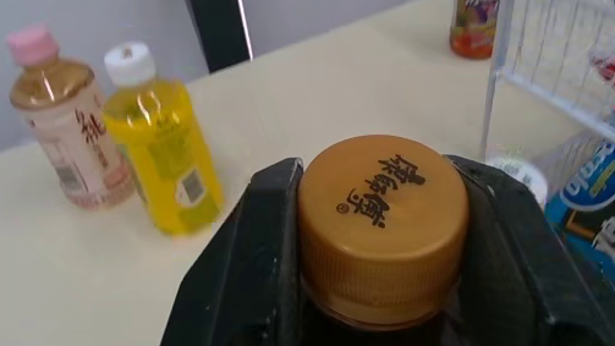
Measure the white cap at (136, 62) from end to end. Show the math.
Real size ~ 2.9 cm
Edge pixels: (108, 72), (152, 57)
Size in the image = sqrt((152 - 108)**2 + (72 - 57)**2) = 46 px
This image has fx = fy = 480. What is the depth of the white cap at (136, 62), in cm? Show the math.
Distance from the camera = focal length * real size / size in the image = 480 * 2.9 / 46 = 30.3 cm
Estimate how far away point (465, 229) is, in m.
0.08
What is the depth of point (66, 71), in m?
0.36
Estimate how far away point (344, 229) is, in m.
0.07
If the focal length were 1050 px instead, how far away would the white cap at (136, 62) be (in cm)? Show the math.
Distance from the camera = focal length * real size / size in the image = 1050 * 2.9 / 46 = 66.2 cm
